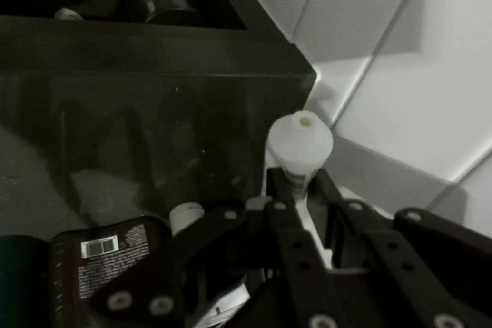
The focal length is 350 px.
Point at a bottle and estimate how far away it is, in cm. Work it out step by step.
Location: (300, 138)
Opposite edges: (279, 164), (332, 137)
Size in pixels = √((332 − 279)² + (164 − 137)²) = 59 px
Real size ≈ 2.5 cm
Depth = focal length × real size / size in pixels = 350 × 2.5 / 59 = 14.8 cm
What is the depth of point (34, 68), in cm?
16.2
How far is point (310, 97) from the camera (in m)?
0.231
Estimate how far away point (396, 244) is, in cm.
9.8
